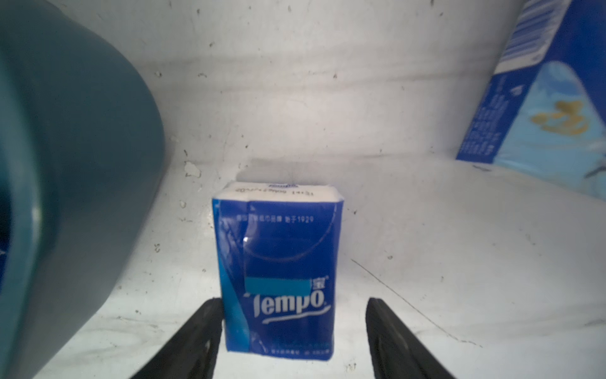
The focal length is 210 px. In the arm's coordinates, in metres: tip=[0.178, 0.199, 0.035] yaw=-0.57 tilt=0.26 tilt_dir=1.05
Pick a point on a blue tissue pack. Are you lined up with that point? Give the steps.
Blue tissue pack: pixel (279, 269)
Where the gripper would land: (297, 311)
Offset right in the picture ≈ -0.007 m
Offset up in the picture ≈ 0.024 m
Picture right, in the arm's axes = (cos(yaw), sin(yaw)) = (cos(-0.57), sin(-0.57)) = (0.842, -0.540)
Picture up, in the arm's axes = (-sin(yaw), cos(yaw)) = (0.540, 0.842)
Move = offset right · picture right + offset up · picture up = -0.007 · (0.842, -0.540) + 0.024 · (0.540, 0.842) = (0.007, 0.024) m
Goal = tip + move = (0.178, 0.199) + (0.007, 0.024) = (0.185, 0.223) m
Distance to move = √(0.007² + 0.024²) = 0.025 m
Lined up (within 0.02 m)? 0.025 ≥ 0.02, so no
